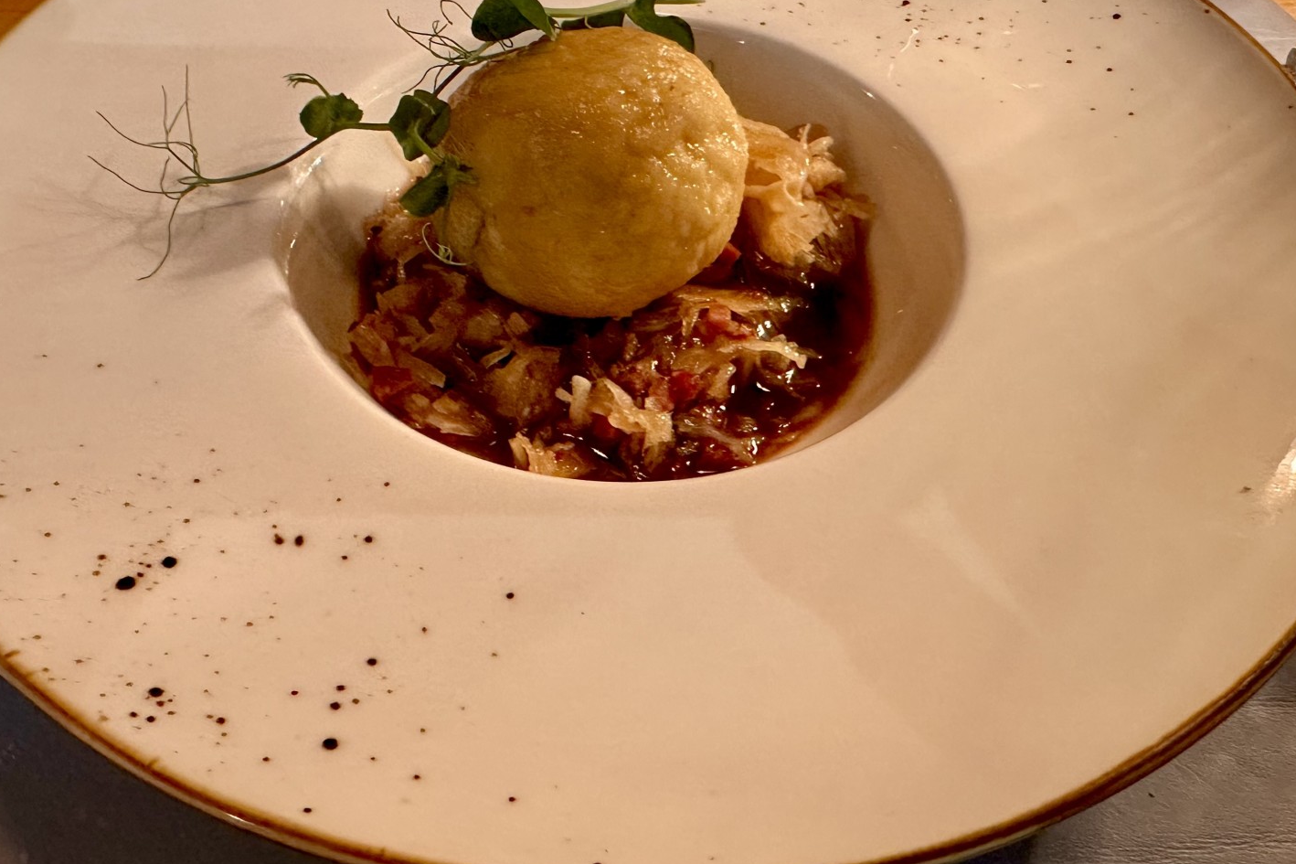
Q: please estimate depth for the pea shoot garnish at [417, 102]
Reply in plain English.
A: Roughly 289 millimetres.
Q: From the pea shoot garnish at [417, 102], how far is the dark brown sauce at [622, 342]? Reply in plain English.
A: approx 61 millimetres
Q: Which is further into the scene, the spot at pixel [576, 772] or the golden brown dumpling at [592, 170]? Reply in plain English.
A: The golden brown dumpling at [592, 170] lies farther out.
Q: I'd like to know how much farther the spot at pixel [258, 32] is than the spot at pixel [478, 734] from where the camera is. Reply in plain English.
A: Just about 115 millimetres.
